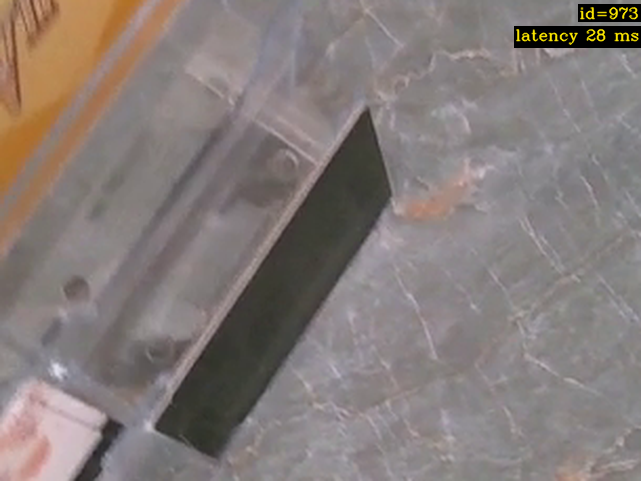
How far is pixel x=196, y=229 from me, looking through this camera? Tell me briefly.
In camera coordinates, pixel x=196, y=229 has a depth of 24.8cm.
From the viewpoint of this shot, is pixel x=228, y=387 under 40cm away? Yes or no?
yes
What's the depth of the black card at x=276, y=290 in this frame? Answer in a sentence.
Measured from the camera, the black card at x=276, y=290 is 20.9cm away.
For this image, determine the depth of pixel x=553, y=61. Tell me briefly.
The camera's distance to pixel x=553, y=61 comes out to 28.2cm.
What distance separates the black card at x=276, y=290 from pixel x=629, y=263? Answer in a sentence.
The segment joining the black card at x=276, y=290 and pixel x=629, y=263 has a length of 12.9cm.
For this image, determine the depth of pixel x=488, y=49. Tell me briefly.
The camera is separated from pixel x=488, y=49 by 27.8cm.
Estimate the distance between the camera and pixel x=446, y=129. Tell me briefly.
Pixel x=446, y=129 has a depth from the camera of 27.1cm.
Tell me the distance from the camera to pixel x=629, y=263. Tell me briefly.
From the lens, pixel x=629, y=263 is about 27.6cm away.
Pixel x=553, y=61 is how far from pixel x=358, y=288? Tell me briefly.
The straight-line distance between pixel x=358, y=288 and pixel x=553, y=61 is 9.9cm.
